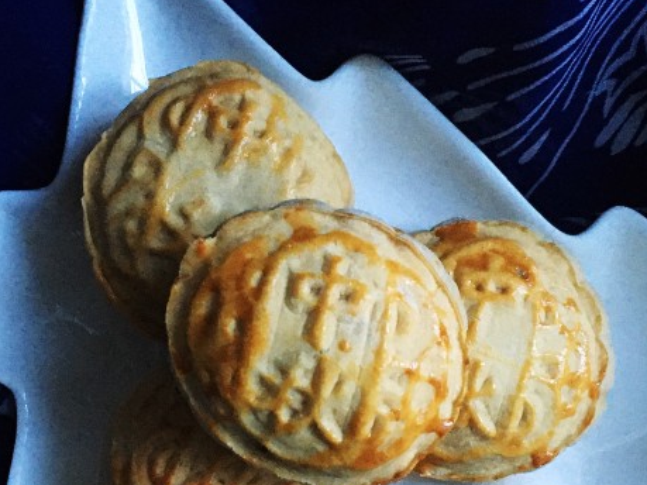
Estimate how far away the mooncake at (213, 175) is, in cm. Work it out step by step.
Edge pixels: (91, 267), (314, 119)
Actual size ≈ 5.7 cm
Size in the image = √((314 - 91)² + (267 - 119)²) = 268 px
Focal length ≈ 1280 px
Depth = focal length × actual size / size in the image = 1280 × 5.7 / 268 = 27.2 cm
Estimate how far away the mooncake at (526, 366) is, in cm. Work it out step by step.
Edge pixels: (503, 221), (503, 478)
Actual size ≈ 5.6 cm
Size in the image = 478 - 221 = 257 px
Depth = focal length × actual size / size in the image = 1280 × 5.6 / 257 = 27.9 cm
